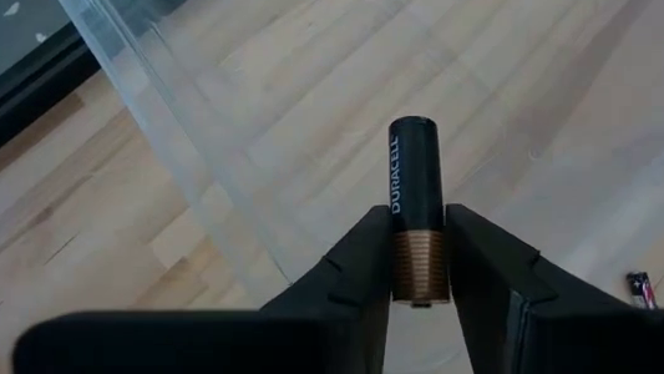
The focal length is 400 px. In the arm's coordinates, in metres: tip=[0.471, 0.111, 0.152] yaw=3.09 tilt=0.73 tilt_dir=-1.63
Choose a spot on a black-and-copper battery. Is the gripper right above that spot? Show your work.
Black-and-copper battery: at (416, 212)
Spot straight below the gripper: (412, 224)
Error right in the image: about 0.000 m
Error up in the image: about 0.001 m
Image right, in the arm's axes = (cos(yaw), sin(yaw)) = (cos(3.09), sin(3.09)) = (-0.999, 0.052)
Image up, in the arm's axes = (-sin(yaw), cos(yaw)) = (-0.052, -0.999)
Move = error right * image right + error up * image up = 0.000 * (-0.999, 0.052) + 0.001 * (-0.052, -0.999) = (0.000, -0.001) m
Target = tip + move = (0.471, 0.111) + (0.000, -0.001) = (0.471, 0.110) m
Distance to move = sqrt(0.000^2 + (-0.001)^2) = 0.001 m
Lined up (within 0.02 m)? 0.001 < 0.02, so yes
